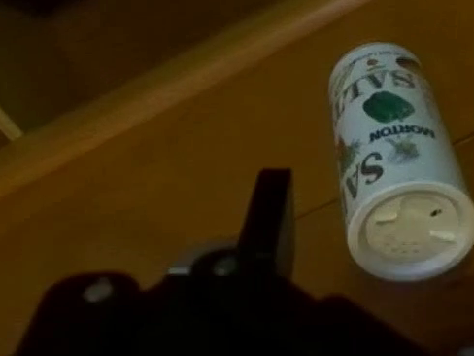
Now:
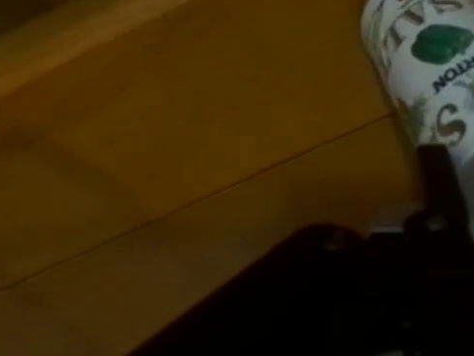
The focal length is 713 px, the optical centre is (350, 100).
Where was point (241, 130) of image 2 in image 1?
[241, 201]
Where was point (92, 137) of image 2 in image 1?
[117, 208]
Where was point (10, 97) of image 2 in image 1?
[50, 175]
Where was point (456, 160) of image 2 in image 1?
moved
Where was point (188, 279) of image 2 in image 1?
hidden
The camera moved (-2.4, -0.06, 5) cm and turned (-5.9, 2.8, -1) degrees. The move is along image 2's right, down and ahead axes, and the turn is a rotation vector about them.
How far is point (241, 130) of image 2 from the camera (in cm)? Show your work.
Same point in image 1: (241, 201)
Lens distortion: small
Without the rotation = (241, 201) rotated by (5.9, -2.8, 1) degrees = (205, 125)
Parallax in x = 205 - 241 = -36 px
Pixels from centre = 205 - 350 = -145 px
Depth = (focal length * move right - pixels from centre * move ahead) / parallax = (713 * (-2.4) - (-145) * 5) / (-36) = (-1711.2 - (-725)) / (-36) = -986.2 / (-36) = 27.4 cm
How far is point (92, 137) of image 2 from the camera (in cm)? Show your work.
Same point in image 1: (117, 208)
Lens distortion: small
Without the rotation = (117, 208) rotated by (5.9, -2.8, 1) degrees = (79, 131)
Parallax in x = 79 - 92 = -13 px
Pixels from centre = 79 - 350 = -271 px
Depth = (focal length * move right - pixels from centre * move ahead) / parallax = (713 * (-2.4) - (-271) * 5) / (-13) = (-1711.2 - (-1355)) / (-13) = -356.2 / (-13) = 27.4 cm
